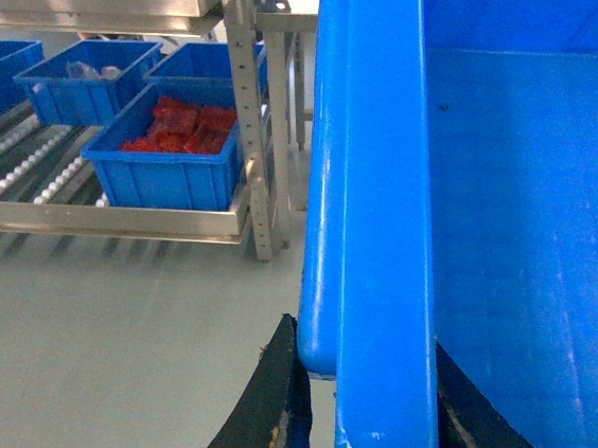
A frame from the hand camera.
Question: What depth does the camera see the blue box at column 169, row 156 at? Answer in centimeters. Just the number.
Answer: 108.3

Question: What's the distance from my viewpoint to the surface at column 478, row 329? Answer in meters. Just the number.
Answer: 0.216

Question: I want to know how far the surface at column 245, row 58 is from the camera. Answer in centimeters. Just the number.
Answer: 98.4

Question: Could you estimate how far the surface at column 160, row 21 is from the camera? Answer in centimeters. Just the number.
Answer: 78.8

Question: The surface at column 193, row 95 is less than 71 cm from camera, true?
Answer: nope

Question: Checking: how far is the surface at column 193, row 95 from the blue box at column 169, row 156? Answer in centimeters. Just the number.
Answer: 48.3

